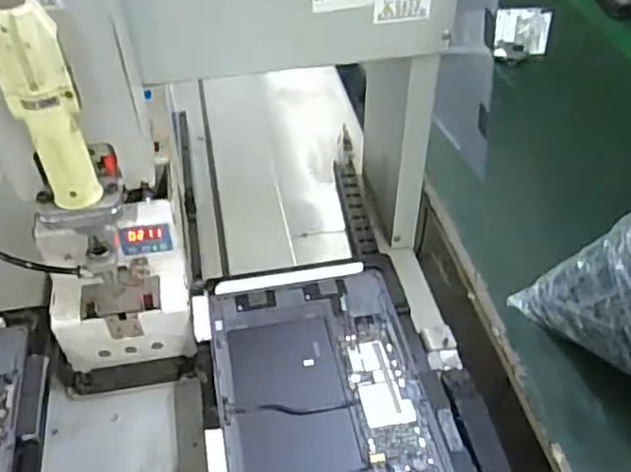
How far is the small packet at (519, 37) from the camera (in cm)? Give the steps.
Endpoints: (494, 34), (549, 34)
Actual size ≈ 8.4 cm
Apparent size = 549 - 494 = 55 px
Focal length ≈ 630 px
Distance from the camera = focal length × actual size / apparent size = 630 × 8.4 / 55 = 96.2 cm
